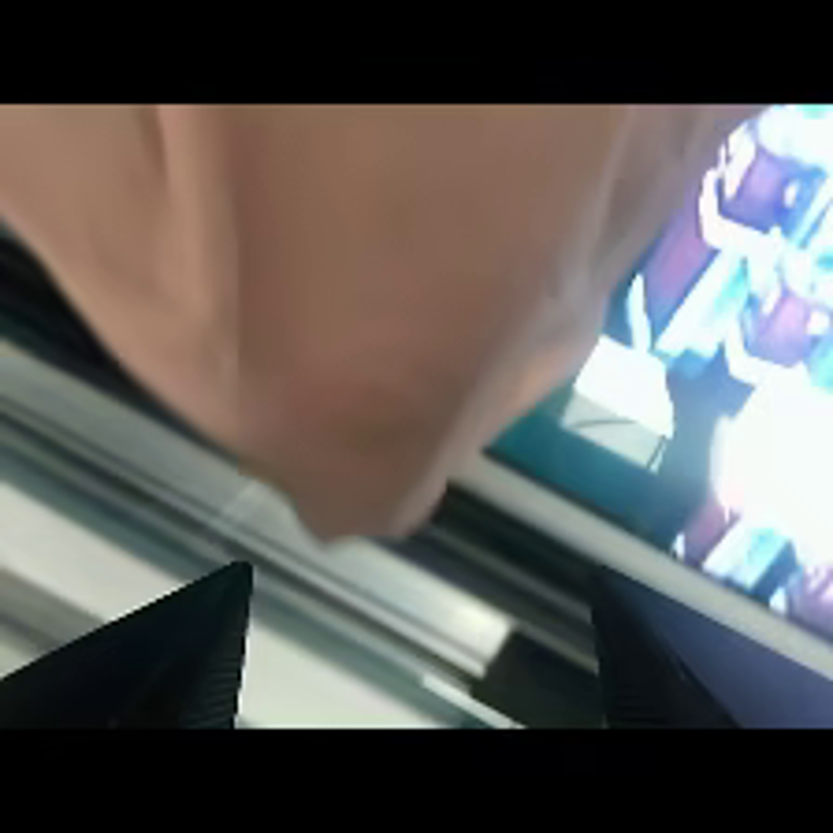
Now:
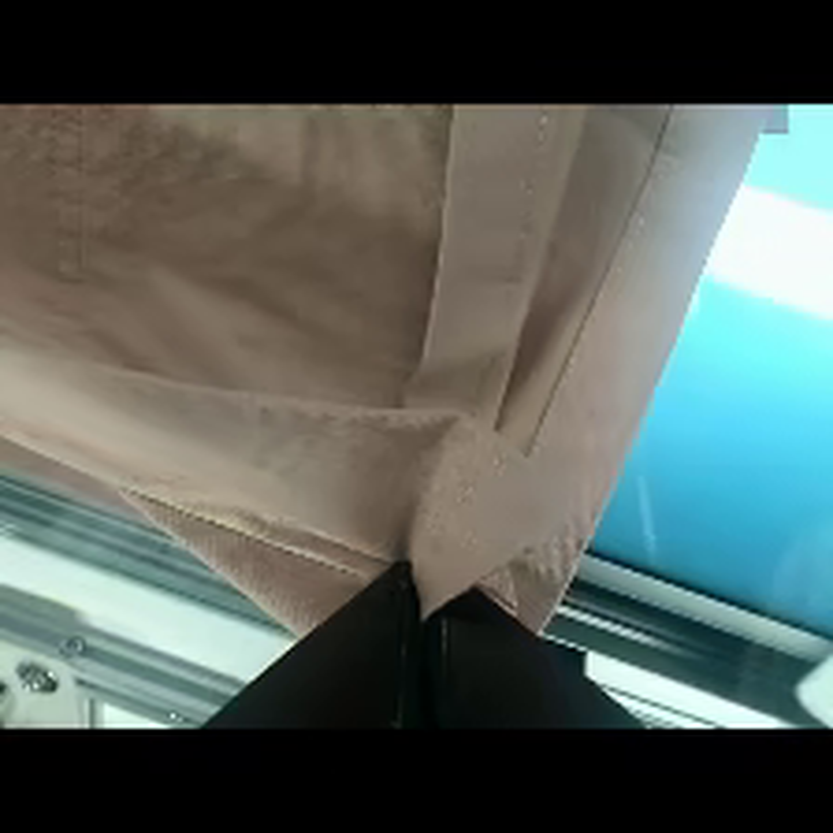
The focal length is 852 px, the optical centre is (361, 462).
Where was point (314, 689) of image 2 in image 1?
on the gripper
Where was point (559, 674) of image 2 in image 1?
on the gripper
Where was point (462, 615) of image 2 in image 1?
on the gripper
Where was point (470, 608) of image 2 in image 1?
on the gripper
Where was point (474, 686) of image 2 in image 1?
on the gripper
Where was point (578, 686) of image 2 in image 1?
on the gripper
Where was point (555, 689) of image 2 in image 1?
on the gripper
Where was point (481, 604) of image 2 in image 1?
on the gripper
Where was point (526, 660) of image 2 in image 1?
on the gripper
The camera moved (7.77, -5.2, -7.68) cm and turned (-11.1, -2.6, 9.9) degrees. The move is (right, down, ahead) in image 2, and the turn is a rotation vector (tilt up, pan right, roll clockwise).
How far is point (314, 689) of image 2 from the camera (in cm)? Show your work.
Match in image 1: it moves with the camera, so can't triangulate
Depth ≈ 10.9 cm
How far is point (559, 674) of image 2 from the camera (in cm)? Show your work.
Match in image 1: it moves with the camera, so can't triangulate
Depth ≈ 11.5 cm
